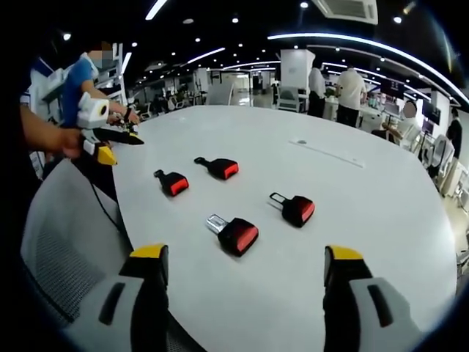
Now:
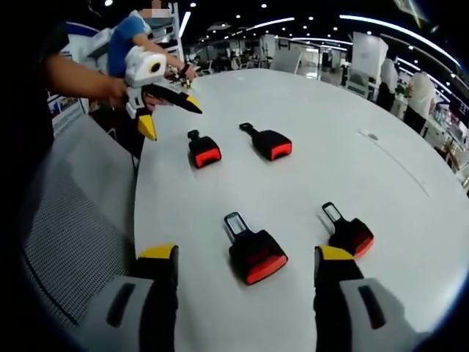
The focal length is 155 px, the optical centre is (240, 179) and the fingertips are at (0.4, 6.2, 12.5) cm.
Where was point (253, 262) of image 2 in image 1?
[236, 235]
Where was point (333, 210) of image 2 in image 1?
[278, 196]
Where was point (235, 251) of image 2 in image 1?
[222, 236]
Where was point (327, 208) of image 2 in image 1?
[273, 196]
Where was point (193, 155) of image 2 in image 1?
[166, 187]
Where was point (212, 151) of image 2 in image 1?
[181, 181]
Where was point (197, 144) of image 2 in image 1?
[167, 179]
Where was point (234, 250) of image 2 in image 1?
[220, 236]
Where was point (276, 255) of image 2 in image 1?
[249, 227]
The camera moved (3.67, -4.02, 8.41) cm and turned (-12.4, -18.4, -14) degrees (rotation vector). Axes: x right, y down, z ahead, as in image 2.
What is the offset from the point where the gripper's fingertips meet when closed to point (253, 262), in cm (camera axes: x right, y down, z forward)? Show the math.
Match in image 1: (236, 235)
Lens distortion: too large to triangulate
Estimated depth ≈ 12.9 cm
Right of the camera ≈ 1.2 cm
Down from the camera ≈ 7.7 cm
Offset = (right, down, depth) - fingertips = (1.2, 7.7, 12.9) - (0.4, 6.2, 12.5) = (0.8, 1.5, 0.4) cm
Is that point where the fingertips would close? maybe
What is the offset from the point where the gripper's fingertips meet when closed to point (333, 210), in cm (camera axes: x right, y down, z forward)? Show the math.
Match in image 1: (278, 196)
Lens distortion: too large to triangulate
Estimated depth ≈ 17.5 cm
Right of the camera ≈ 12.2 cm
Down from the camera ≈ 4.1 cm
Offset = (right, down, depth) - fingertips = (12.2, 4.1, 17.5) - (0.4, 6.2, 12.5) = (11.8, -2.1, 5.0) cm
Is that point where the fingertips would close? no
